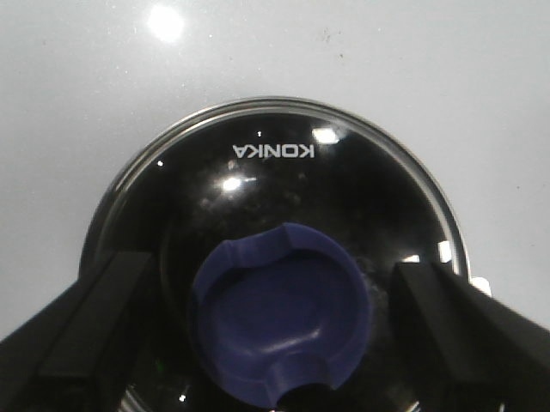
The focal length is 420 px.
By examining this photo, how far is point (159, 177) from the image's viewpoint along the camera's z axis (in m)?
0.179

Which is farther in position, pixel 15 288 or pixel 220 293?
pixel 15 288

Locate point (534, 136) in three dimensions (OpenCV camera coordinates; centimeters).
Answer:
(17.3, -3.4, 28.5)

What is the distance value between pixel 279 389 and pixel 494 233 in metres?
0.205

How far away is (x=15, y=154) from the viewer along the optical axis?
11.09 inches

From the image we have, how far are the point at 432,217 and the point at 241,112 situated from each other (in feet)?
0.323

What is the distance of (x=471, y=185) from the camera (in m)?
0.283

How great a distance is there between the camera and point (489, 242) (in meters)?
0.281

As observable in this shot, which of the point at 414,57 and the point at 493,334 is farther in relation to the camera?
the point at 414,57

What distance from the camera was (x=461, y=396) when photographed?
2.94 inches

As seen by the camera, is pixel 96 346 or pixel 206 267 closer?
pixel 96 346

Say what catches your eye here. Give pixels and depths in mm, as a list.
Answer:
- knob (280, 313): 146 mm

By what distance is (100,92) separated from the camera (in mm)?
284

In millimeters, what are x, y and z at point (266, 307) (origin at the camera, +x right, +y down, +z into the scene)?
(-3, 42, 146)

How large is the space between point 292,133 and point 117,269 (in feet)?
0.354

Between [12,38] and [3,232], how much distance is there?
130 mm

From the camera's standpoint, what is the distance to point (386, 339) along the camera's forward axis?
0.600ft

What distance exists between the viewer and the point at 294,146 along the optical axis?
0.186 meters
